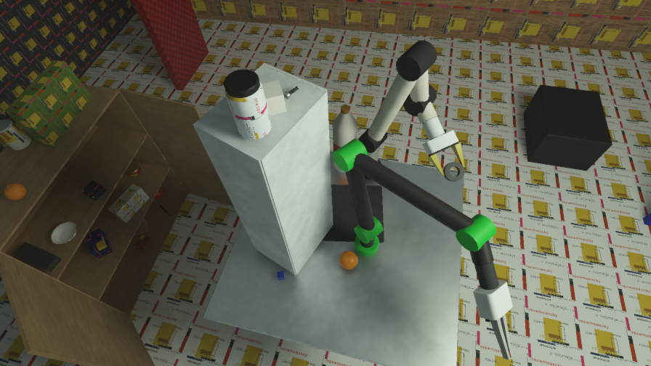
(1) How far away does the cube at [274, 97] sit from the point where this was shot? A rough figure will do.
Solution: 697 millimetres
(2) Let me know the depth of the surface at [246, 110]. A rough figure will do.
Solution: 625 millimetres
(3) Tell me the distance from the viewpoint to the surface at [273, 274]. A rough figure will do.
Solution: 1194 millimetres
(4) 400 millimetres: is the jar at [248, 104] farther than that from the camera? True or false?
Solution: True
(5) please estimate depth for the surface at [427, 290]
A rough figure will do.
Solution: 1145 millimetres
